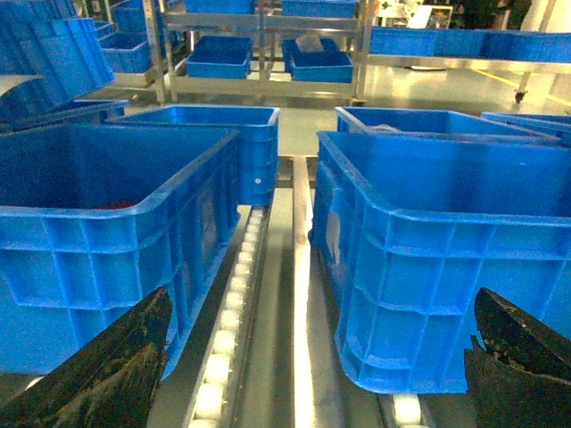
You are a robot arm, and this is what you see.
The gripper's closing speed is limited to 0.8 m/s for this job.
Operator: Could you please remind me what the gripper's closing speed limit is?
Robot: The gripper's closing speed limit is 0.8 m/s.
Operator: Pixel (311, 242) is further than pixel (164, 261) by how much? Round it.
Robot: 25 centimetres
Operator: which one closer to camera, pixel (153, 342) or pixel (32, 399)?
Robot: Pixel (32, 399)
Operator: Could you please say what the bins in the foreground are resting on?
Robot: They are resting on a rack shelf fitted with metal rails and pale rollers.
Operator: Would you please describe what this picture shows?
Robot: The picture shows large blue plastic bins in two rows on a rack with rollers, with more blue bins on the levels behind and two dark gripper fingers at the lower edges.
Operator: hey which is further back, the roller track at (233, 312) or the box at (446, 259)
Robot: The roller track
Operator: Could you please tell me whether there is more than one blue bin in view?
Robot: Yes, there are several blue bins in view.
